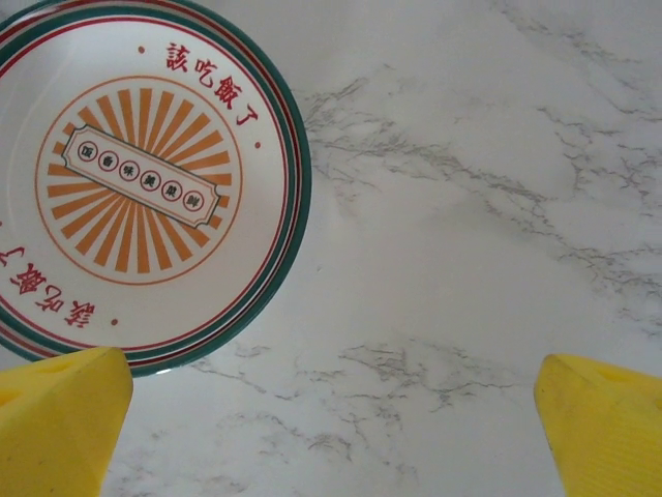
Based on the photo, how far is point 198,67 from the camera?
20.9 centimetres

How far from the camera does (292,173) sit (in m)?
0.203

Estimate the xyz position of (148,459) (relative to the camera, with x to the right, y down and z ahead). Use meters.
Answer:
(-0.104, 0.122, 0.230)

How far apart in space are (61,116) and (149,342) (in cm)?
12.8

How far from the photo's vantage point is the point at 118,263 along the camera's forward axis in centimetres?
21.4

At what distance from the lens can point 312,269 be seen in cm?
23.3

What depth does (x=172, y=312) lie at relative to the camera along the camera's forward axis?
0.206 meters

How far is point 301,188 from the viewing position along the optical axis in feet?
0.664

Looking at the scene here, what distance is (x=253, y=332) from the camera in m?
0.232

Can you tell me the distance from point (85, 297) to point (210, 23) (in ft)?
0.509

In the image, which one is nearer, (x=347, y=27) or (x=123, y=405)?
(x=123, y=405)

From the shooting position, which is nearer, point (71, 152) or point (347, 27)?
point (71, 152)

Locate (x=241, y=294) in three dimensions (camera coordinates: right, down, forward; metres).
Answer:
(-0.044, 0.024, 0.201)

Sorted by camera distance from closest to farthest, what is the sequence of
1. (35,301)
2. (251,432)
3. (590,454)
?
(590,454) → (35,301) → (251,432)

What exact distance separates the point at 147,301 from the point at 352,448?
140 millimetres

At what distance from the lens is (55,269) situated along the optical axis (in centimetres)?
21.1

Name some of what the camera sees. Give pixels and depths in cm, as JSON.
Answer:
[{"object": "sunburst plate", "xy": [145, 176], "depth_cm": 21.6}]

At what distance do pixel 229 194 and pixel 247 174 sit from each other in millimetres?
15
